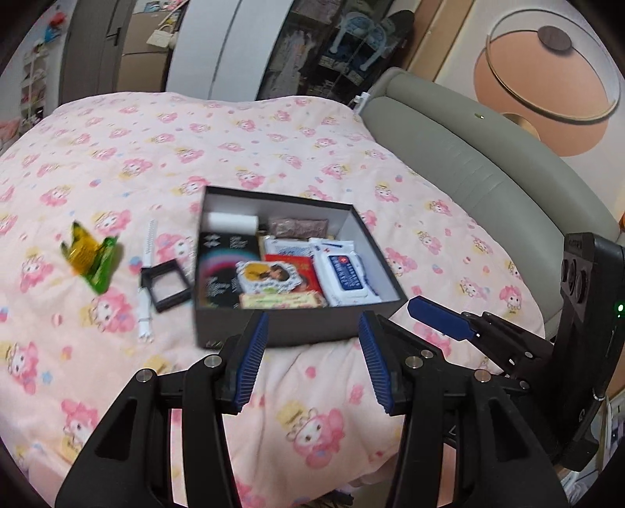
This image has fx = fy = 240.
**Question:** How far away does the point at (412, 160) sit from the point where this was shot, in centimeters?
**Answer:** around 94.7 centimeters

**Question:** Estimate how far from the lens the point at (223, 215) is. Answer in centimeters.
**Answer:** around 39.4 centimeters

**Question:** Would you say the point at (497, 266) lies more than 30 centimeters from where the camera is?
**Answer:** yes

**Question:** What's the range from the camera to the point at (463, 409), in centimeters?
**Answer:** around 5.6 centimeters

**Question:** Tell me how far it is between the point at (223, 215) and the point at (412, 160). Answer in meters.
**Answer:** around 0.893 meters

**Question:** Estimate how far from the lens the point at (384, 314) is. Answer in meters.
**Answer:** around 0.346 meters

